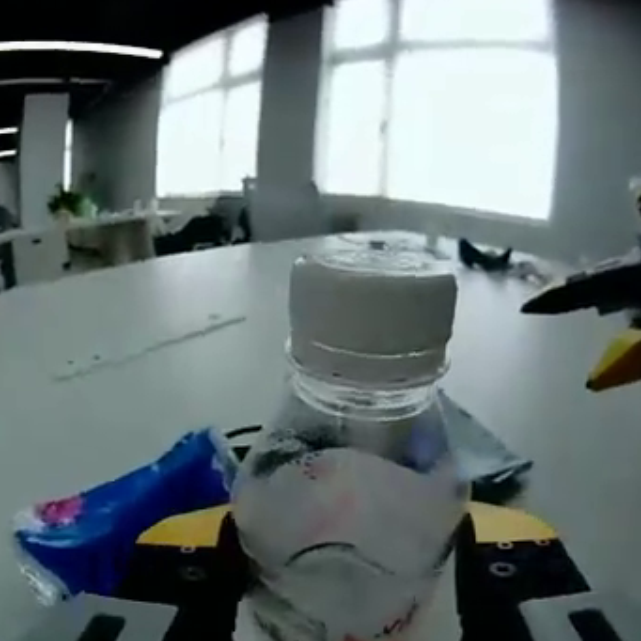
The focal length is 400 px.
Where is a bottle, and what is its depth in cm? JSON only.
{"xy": [346, 489], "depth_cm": 7.4}
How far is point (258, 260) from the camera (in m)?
1.034
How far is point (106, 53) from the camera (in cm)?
335.0
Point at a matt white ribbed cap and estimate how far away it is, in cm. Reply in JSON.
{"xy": [373, 311], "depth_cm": 6.7}
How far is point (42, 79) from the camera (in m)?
3.119
